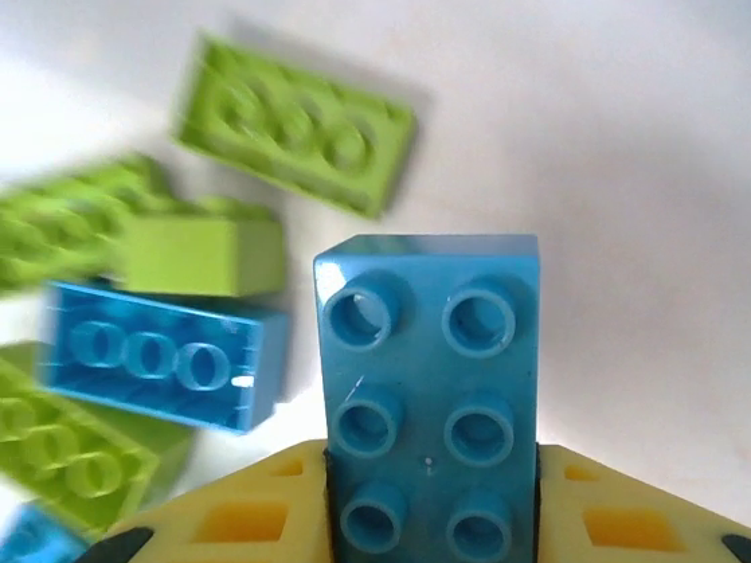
Shift needed to aim at the light blue brick @ (430,393), excluding any forward motion? left by 0.001 metres, up by 0.027 metres
